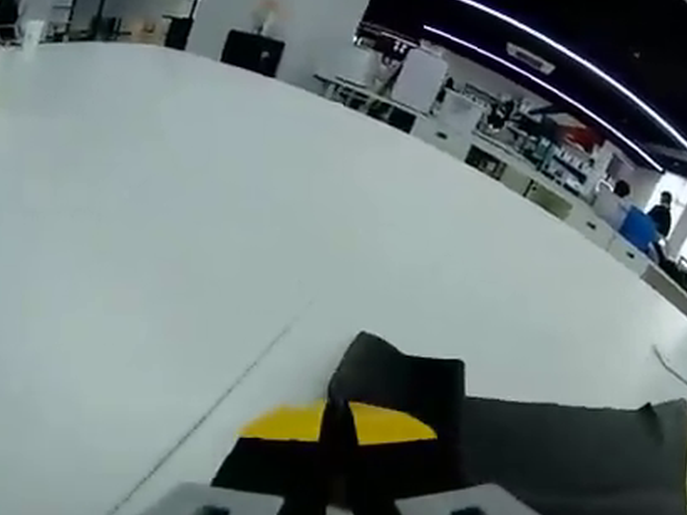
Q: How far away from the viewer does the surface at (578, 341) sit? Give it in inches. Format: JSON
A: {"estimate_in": 10.9}
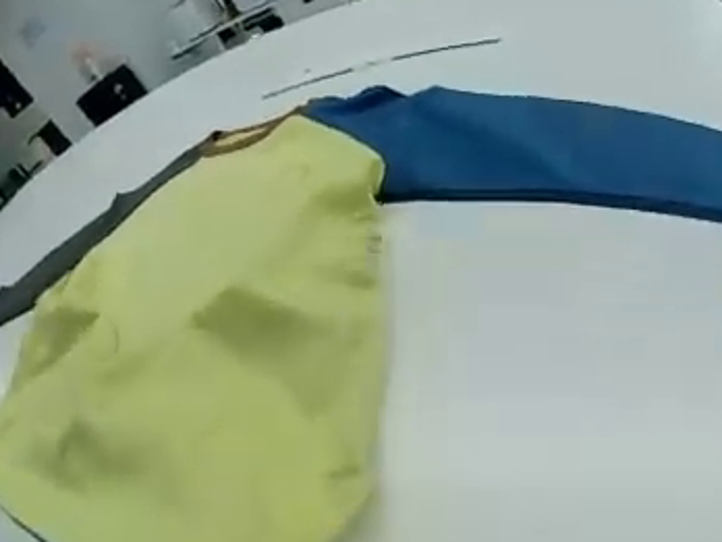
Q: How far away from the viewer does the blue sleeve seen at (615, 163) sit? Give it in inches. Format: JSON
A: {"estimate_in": 8.4}
